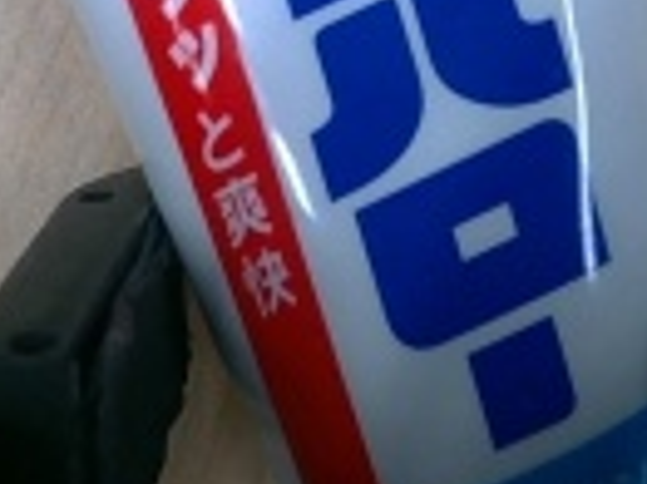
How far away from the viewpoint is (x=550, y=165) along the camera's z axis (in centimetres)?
7.0

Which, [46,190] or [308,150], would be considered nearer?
[308,150]

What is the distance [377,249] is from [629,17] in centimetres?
2.3

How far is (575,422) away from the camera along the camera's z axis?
7.5 cm

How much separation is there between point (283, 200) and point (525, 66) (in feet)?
0.06

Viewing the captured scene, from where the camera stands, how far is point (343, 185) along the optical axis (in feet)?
0.23

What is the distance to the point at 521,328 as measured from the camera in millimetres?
73

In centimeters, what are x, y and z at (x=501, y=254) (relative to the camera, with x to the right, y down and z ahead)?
(1.2, 0.1, 7.1)

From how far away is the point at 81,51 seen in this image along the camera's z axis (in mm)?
104

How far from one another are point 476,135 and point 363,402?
0.78 inches

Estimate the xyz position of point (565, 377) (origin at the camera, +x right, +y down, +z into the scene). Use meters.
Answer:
(0.017, 0.009, 0.074)

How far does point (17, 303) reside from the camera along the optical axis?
0.07 meters

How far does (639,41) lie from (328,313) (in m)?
0.03

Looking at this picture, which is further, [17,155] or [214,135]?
[17,155]

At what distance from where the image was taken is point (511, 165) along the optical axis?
7.0 cm

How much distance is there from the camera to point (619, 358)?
75mm

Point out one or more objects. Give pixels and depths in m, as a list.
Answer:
- tube (402, 17): 0.066 m

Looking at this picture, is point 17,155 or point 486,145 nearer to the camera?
point 486,145
